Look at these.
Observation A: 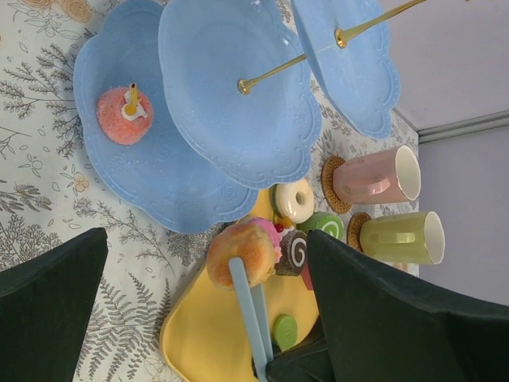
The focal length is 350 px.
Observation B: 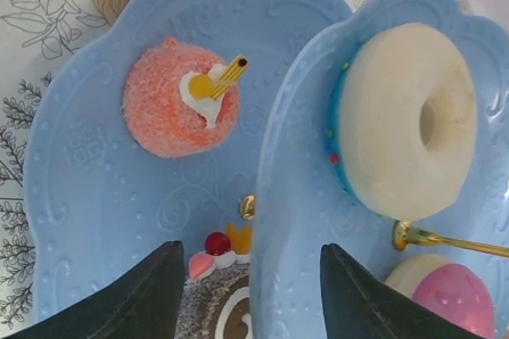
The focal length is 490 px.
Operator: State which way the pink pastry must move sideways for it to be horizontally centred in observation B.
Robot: right
